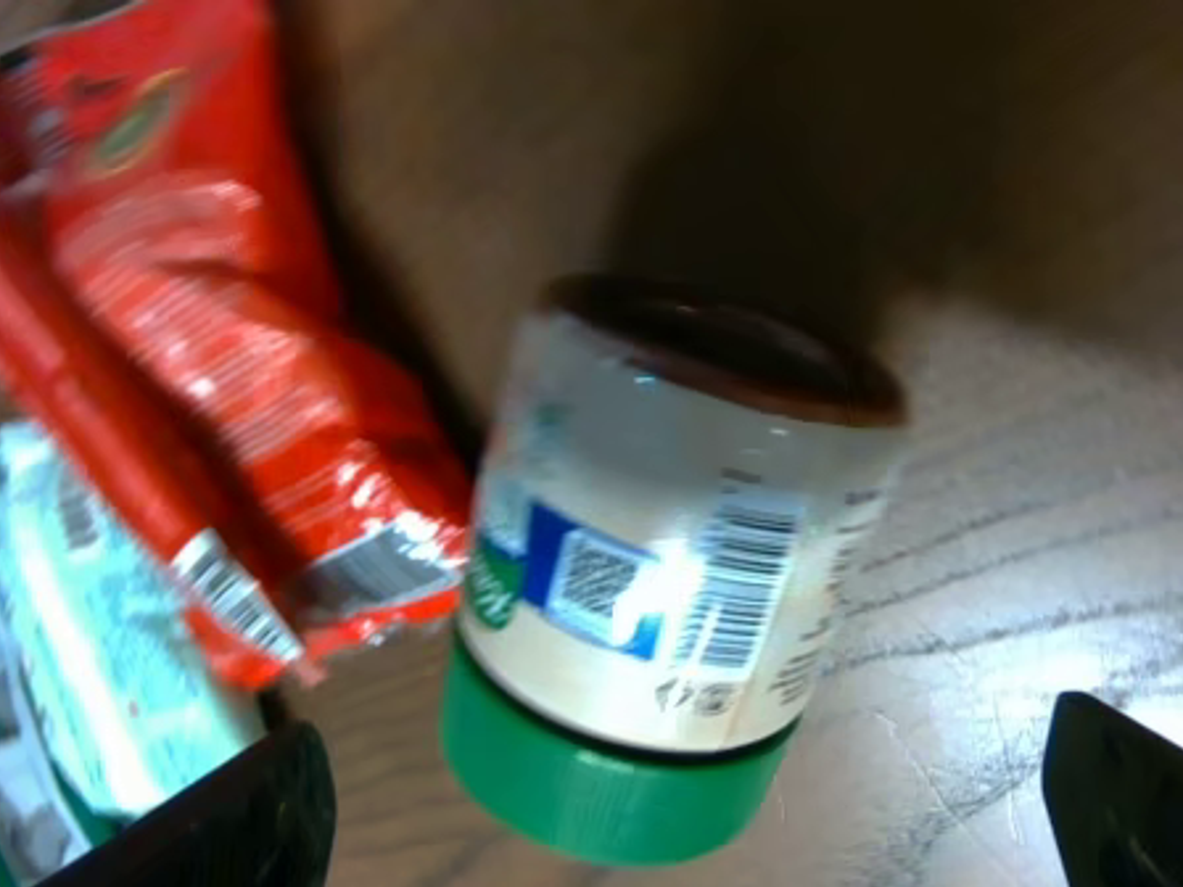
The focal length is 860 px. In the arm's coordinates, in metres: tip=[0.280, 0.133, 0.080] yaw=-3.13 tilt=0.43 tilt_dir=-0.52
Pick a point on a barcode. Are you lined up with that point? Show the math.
Barcode: pixel (748, 531)
Going straight down, the gripper lands at: (753, 664)
Offset right in the picture ~ 0.000 m
Offset up in the picture ~ 0.022 m
Picture right, in the arm's axes = (cos(yaw), sin(yaw)) = (cos(-3.13), sin(-3.13)) = (-1.000, -0.012)
Picture up, in the arm's axes = (-sin(yaw), cos(yaw)) = (0.012, -1.000)
Move = offset right * picture right + offset up * picture up = 0.000 * (-1.000, -0.012) + 0.022 * (0.012, -1.000) = (0.000, -0.022) m
Target = tip + move = (0.280, 0.133) + (0.000, -0.022) = (0.280, 0.111) m
Length of the move = sqrt(0.000**2 + (-0.022)**2) = 0.022 m
Lined up (within 0.02 m)? 0.022 >= 0.02, so no
